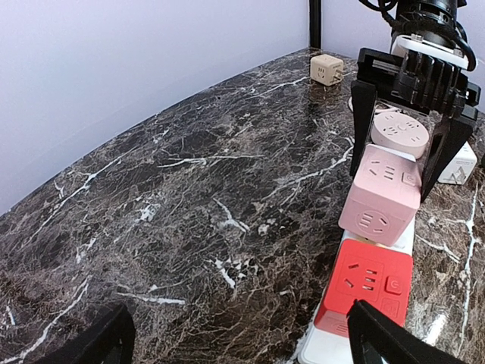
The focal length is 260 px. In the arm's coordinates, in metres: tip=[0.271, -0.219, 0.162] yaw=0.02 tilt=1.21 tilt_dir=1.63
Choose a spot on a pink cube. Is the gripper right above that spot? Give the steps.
Pink cube: pixel (383, 201)
Spot straight below the gripper: (258, 361)
Error right in the image: about 0.106 m
Error up in the image: about 0.090 m
Image right, in the arm's axes = (cos(yaw), sin(yaw)) = (cos(0.02), sin(0.02)) = (1.000, 0.020)
Image up, in the arm's axes = (-sin(yaw), cos(yaw)) = (-0.020, 1.000)
Move = error right * image right + error up * image up = 0.106 * (1.000, 0.020) + 0.090 * (-0.020, 1.000) = (0.104, 0.092) m
Goal = tip + move = (0.271, -0.219) + (0.104, 0.092) = (0.375, -0.127) m
Distance to move = sqrt(0.104^2 + 0.092^2) = 0.139 m
Lined up (within 0.02 m)? 0.139 >= 0.02, so no
